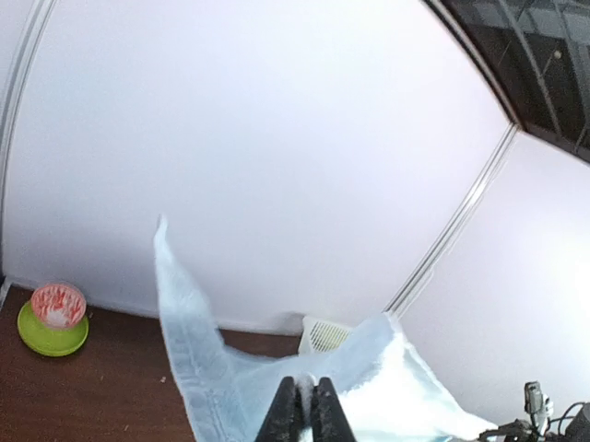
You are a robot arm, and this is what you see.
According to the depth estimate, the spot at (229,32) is 45 cm from the camera.
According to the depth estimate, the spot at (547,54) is 140 cm from the camera.
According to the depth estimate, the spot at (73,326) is 47 cm from the camera.
